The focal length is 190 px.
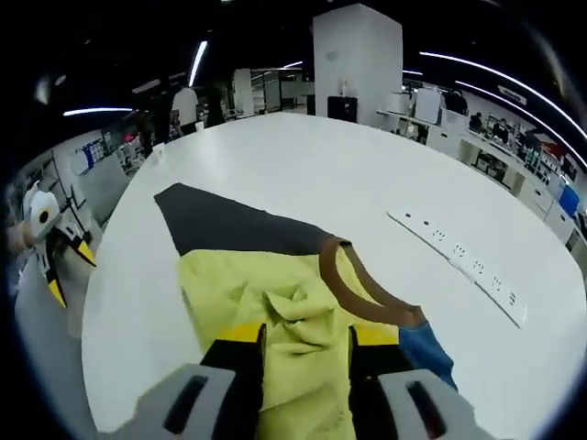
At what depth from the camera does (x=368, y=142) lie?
621 millimetres

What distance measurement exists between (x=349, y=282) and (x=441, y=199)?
313 mm

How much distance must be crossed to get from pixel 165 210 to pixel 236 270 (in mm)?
263

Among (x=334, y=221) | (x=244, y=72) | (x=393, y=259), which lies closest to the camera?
(x=393, y=259)

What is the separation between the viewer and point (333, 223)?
0.281 metres

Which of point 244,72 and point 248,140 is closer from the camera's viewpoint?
point 248,140

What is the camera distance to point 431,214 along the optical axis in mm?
291

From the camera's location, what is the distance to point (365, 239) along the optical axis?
9.98 inches

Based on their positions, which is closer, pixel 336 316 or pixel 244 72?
pixel 336 316

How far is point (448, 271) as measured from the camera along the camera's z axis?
0.660ft

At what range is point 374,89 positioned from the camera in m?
1.868

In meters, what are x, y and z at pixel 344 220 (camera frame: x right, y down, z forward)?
(0.061, -0.021, 0.284)

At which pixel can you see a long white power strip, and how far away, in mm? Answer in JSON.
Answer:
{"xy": [459, 260], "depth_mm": 211}

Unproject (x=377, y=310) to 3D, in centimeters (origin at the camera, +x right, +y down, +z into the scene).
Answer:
(6.8, 7.0, 16.0)

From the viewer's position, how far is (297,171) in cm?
42.1

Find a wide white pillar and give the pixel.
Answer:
(355, 60)

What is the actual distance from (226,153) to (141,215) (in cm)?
36.0

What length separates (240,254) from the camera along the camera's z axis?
234 mm

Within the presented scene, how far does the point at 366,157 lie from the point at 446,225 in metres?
0.316
